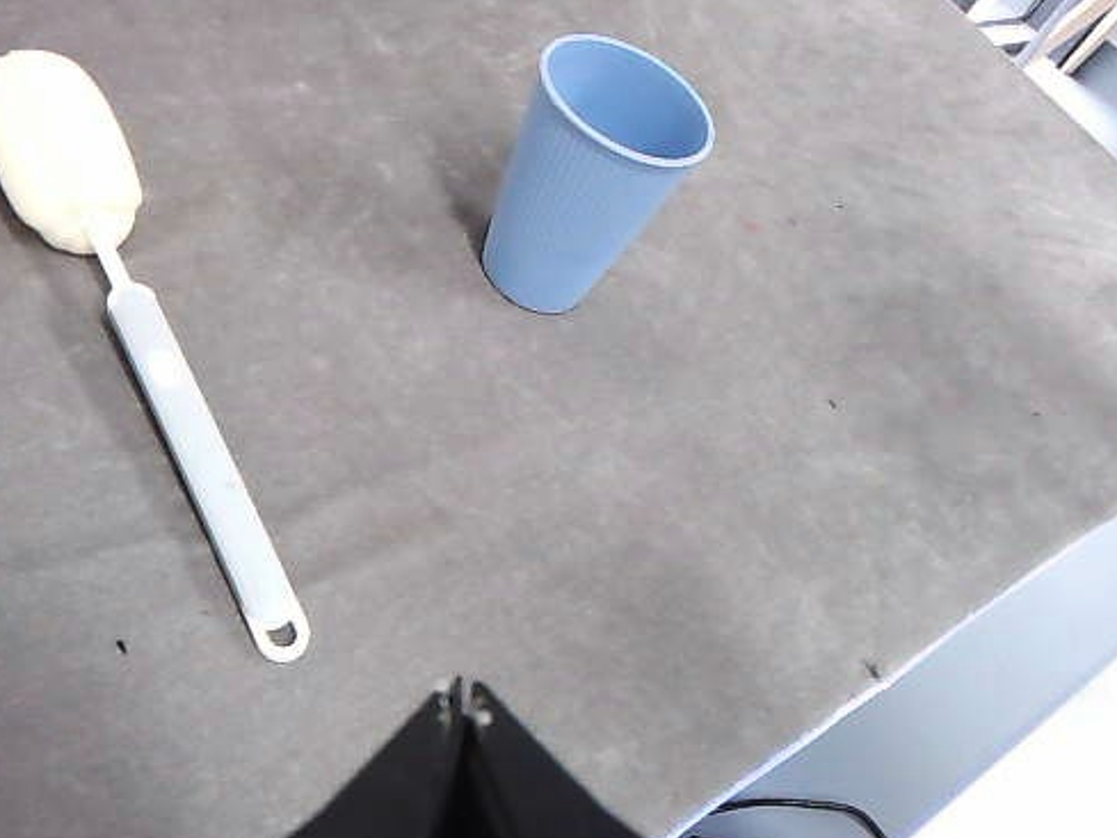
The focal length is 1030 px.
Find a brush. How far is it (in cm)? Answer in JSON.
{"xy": [174, 393], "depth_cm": 39.5}
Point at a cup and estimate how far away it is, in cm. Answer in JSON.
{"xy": [592, 172], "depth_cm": 44.0}
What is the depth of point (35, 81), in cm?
39.7
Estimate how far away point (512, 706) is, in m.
0.392
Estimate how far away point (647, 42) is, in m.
0.705
